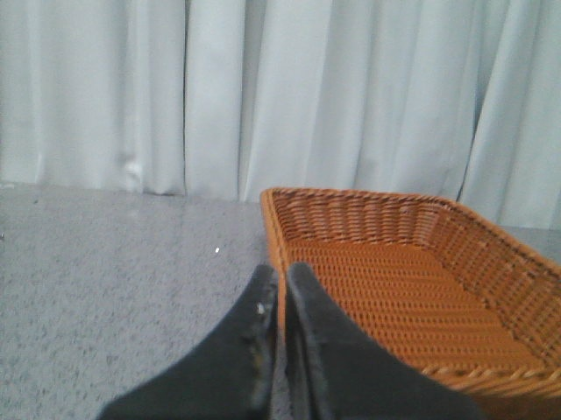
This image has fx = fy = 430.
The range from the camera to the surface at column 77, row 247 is 0.458 m.
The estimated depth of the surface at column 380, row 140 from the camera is 0.674 m.
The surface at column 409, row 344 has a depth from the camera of 0.328 m.
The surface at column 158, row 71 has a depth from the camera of 0.597 m.
